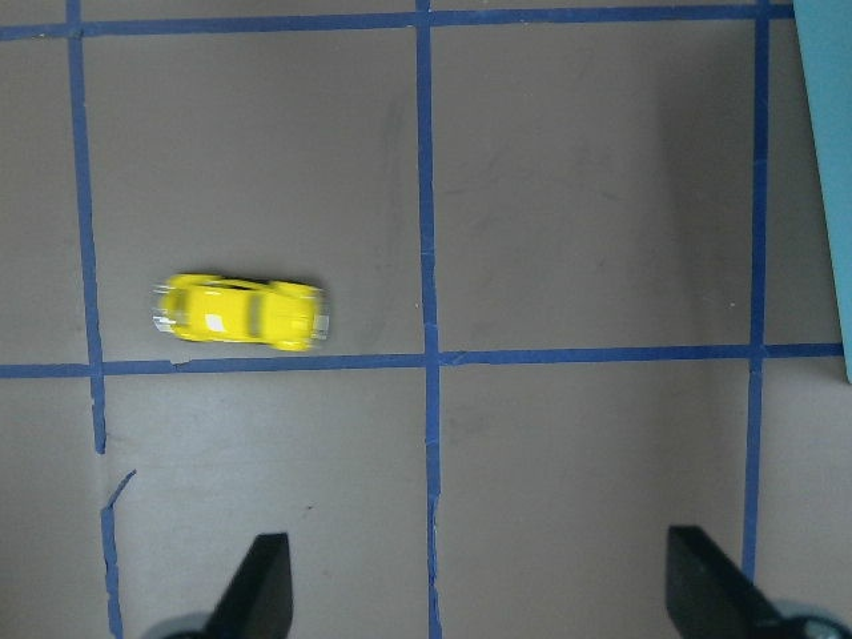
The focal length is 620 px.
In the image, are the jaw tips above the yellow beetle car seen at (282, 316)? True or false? False.
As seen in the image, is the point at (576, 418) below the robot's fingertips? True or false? False.
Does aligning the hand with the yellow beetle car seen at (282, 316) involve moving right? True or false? False
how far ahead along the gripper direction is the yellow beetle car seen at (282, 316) Depth-wise, along the approach, the yellow beetle car seen at (282, 316) lies in front of the fingers by 28.0 cm.
